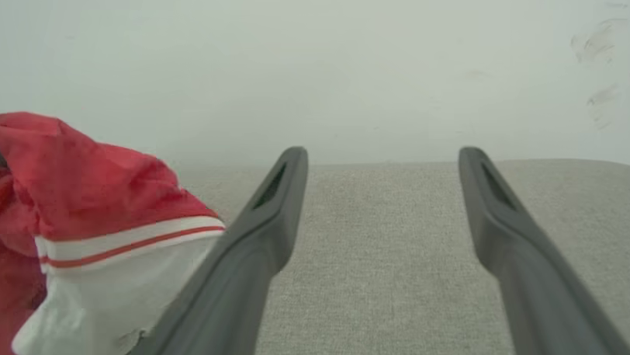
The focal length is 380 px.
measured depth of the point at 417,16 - 0.536m
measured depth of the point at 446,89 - 0.582m
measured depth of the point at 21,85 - 0.719m
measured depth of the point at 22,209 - 0.207m
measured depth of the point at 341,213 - 0.379m
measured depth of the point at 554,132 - 0.581m
